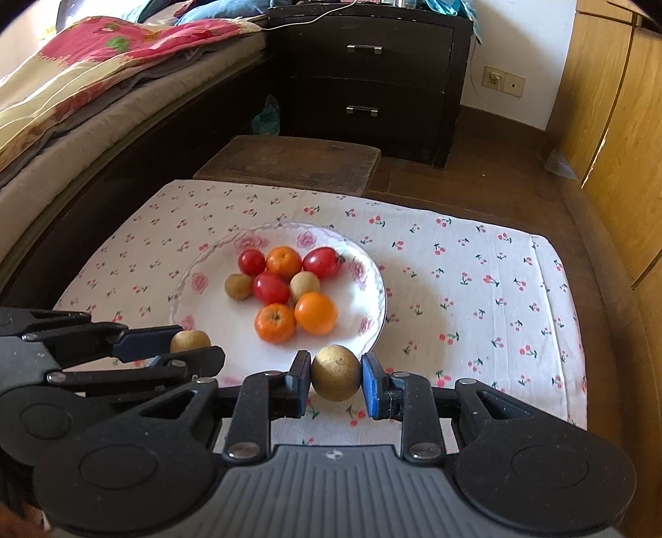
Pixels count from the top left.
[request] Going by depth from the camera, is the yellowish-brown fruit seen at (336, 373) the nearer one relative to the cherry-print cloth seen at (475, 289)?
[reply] yes
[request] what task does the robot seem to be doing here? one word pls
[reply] Sorting
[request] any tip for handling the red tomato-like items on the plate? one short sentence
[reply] Grip them gently so the skin doesn't split.
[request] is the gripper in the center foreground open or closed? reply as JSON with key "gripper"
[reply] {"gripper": "closed"}
